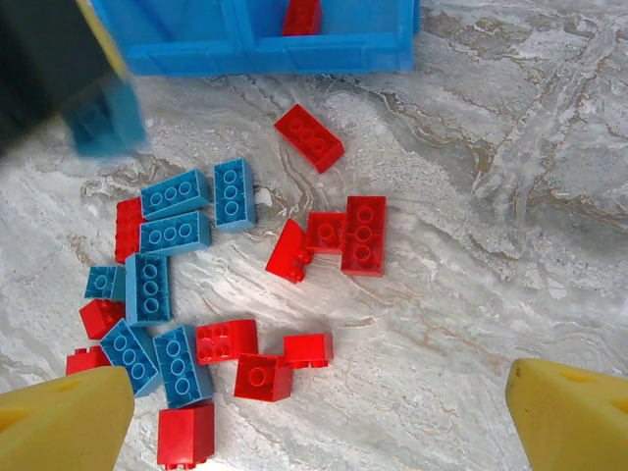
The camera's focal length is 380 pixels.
**Question:** Can you tell me whether the long red lego located at (299, 128) or the square red lego located at (326, 226) is farther from the gripper's fingertips?
A: the square red lego B: the long red lego
**Answer:** B: the long red lego

**Question:** Does a 0.6 m forward stroke of the gripper leave the fingertips short of the blue bin located at (249, 29)?
A: Yes B: No
**Answer:** B: No

**Question:** Choose left or right: where is the blue bin located at (249, 29) relative to the gripper in the picture?
A: left B: right
**Answer:** A: left

**Question:** For moving the square red lego located at (326, 226) to the blue bin located at (249, 29), state the direction in the image: up or down.
A: down B: up
**Answer:** B: up

